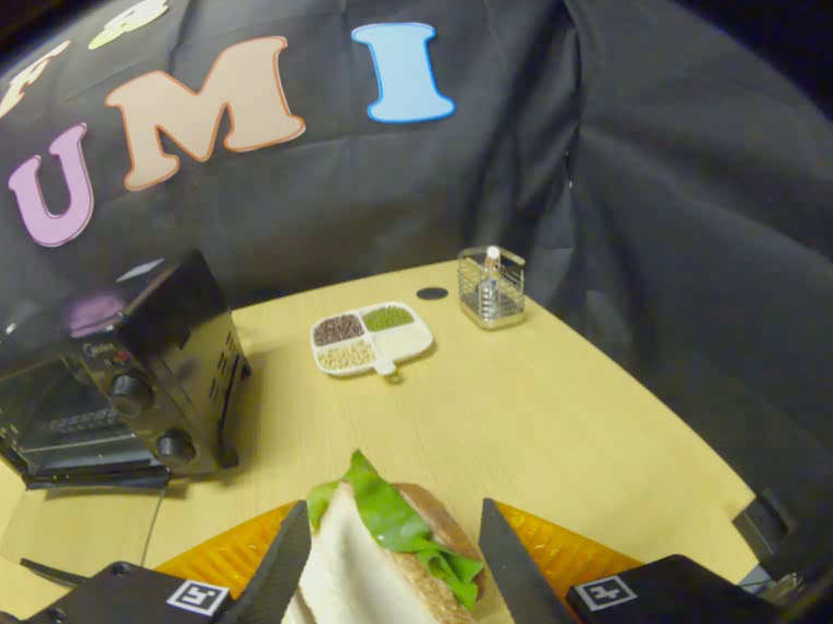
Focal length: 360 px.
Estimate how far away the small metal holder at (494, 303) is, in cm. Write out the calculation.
True size ~ 9.5 cm
Edges: (458, 287), (524, 287)
Size in the image = 524 - 458 = 66 px
Depth = focal length * true size / size in the image = 360 * 9.5 / 66 = 51.8 cm
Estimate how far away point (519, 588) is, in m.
0.088
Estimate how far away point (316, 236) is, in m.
0.664
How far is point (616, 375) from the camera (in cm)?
37.1
